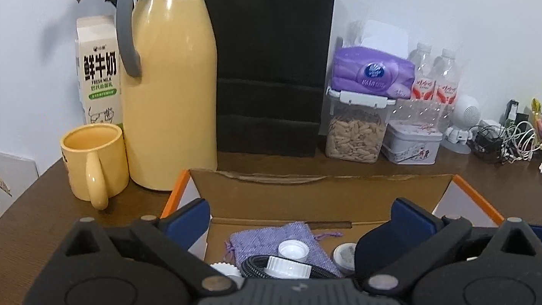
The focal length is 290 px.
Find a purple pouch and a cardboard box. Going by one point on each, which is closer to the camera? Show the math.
Purple pouch: at (363, 70), depth ≈ 44.3 cm
Cardboard box: at (350, 206), depth ≈ 32.0 cm
Comparison: 32.0 < 44.3
Closer to the camera: cardboard box
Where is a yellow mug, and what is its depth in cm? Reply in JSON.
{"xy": [94, 156], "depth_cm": 27.1}
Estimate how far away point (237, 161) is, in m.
0.465
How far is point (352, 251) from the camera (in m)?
0.277
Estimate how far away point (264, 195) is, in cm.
30.2
